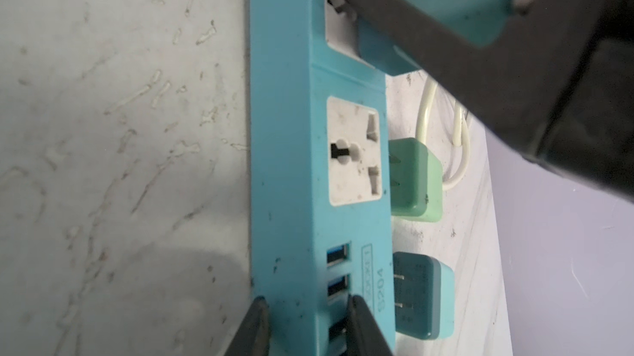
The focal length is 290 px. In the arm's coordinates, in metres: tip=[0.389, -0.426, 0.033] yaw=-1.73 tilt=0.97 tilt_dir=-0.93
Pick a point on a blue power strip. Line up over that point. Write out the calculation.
Blue power strip: pixel (287, 164)
Where the gripper would land: (307, 317)
Offset right in the picture ≈ -0.008 m
Offset up in the picture ≈ 0.046 m
Picture right, in the arm's axes = (cos(yaw), sin(yaw)) = (cos(-1.73), sin(-1.73)) = (-0.159, -0.987)
Picture up, in the arm's axes = (-sin(yaw), cos(yaw)) = (0.987, -0.159)
Move = offset right * picture right + offset up * picture up = -0.008 * (-0.159, -0.987) + 0.046 * (0.987, -0.159) = (0.047, 0.001) m
New position = tip + move = (0.389, -0.426) + (0.047, 0.001) = (0.436, -0.425) m
Length of the move = sqrt(0.047^2 + 0.001^2) = 0.047 m
Lined up already (within 0.02 m)? 0.047 >= 0.02, so no
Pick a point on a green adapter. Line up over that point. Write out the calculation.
Green adapter: pixel (415, 178)
Where the gripper would land: (307, 317)
Offset right in the picture ≈ 0.085 m
Offset up in the picture ≈ 0.047 m
Picture right, in the arm's axes = (cos(yaw), sin(yaw)) = (cos(-1.73), sin(-1.73)) = (-0.159, -0.987)
Picture up, in the arm's axes = (-sin(yaw), cos(yaw)) = (0.987, -0.159)
Move = offset right * picture right + offset up * picture up = 0.085 * (-0.159, -0.987) + 0.047 * (0.987, -0.159) = (0.033, -0.091) m
New position = tip + move = (0.389, -0.426) + (0.033, -0.091) = (0.422, -0.517) m
Length of the move = sqrt(0.033^2 + (-0.091)^2) = 0.097 m
Lined up already (within 0.02 m)? 0.097 >= 0.02, so no
